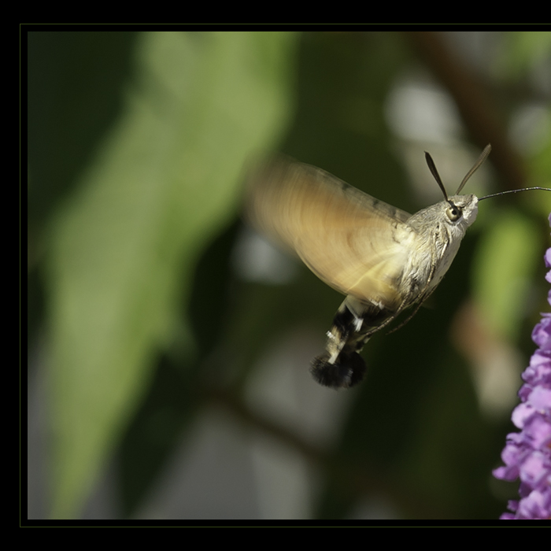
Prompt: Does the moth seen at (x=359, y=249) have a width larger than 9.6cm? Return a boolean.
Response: false

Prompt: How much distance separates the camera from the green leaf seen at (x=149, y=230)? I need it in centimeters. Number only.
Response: 19.0

